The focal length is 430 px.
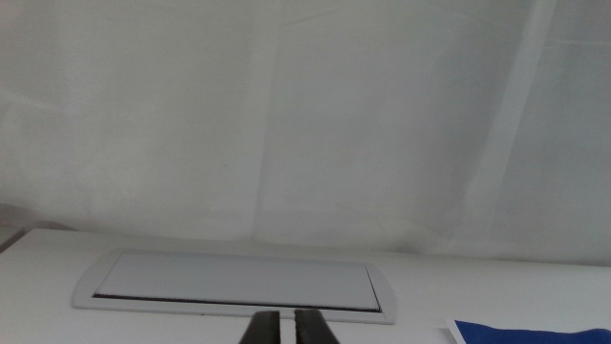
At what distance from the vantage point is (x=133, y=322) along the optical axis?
0.40m

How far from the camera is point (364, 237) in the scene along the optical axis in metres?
0.59

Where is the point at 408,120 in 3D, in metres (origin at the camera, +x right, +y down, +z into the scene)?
(0.126, -0.063, 0.532)

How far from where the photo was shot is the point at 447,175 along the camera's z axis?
0.56 m

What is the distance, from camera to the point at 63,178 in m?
0.55

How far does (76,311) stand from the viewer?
1.350ft

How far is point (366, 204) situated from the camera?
0.57 meters

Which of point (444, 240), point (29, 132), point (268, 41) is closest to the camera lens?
point (268, 41)

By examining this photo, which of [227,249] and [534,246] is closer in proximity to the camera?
[227,249]

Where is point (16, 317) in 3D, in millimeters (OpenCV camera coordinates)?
(-263, 133, 395)

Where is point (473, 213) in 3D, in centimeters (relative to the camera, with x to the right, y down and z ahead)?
(22.8, 5.6, 58.8)

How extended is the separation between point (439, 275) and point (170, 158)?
367 millimetres

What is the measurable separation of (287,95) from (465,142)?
233 mm

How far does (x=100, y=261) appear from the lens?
1.608 ft

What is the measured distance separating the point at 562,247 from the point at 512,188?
13.1cm

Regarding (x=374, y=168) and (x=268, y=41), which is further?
(x=374, y=168)

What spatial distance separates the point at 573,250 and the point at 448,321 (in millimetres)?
290

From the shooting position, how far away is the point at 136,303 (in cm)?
42.7

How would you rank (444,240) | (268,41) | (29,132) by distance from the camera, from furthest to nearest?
(444,240) → (29,132) → (268,41)

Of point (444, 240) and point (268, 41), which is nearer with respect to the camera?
point (268, 41)

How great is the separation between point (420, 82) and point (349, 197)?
169 mm

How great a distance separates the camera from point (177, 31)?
1.567 ft

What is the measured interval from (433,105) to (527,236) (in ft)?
0.80
